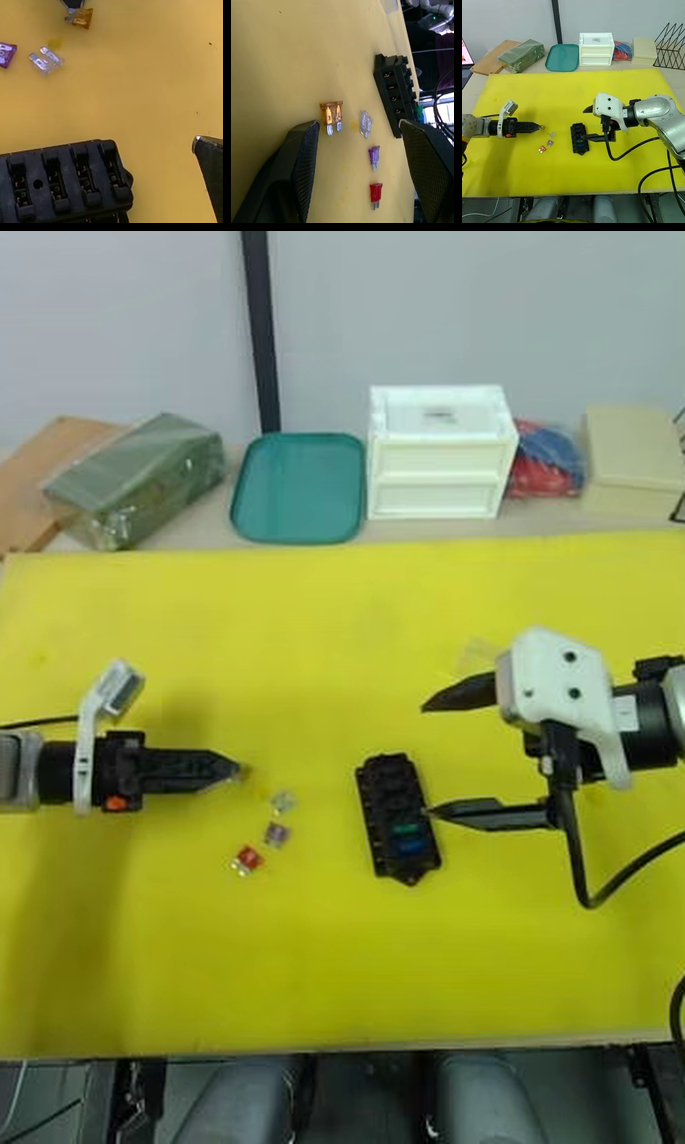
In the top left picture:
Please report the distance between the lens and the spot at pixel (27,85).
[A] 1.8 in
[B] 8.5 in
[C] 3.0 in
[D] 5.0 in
[B] 8.5 in
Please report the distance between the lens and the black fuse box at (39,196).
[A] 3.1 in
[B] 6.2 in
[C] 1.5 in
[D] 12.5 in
[B] 6.2 in
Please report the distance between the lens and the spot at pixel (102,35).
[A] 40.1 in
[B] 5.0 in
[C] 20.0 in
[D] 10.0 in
[D] 10.0 in
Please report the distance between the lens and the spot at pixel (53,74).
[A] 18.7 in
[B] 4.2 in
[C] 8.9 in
[C] 8.9 in
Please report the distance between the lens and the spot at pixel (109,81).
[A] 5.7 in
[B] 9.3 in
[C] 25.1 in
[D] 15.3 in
[B] 9.3 in
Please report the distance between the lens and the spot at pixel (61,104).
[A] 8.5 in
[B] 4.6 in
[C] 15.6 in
[A] 8.5 in
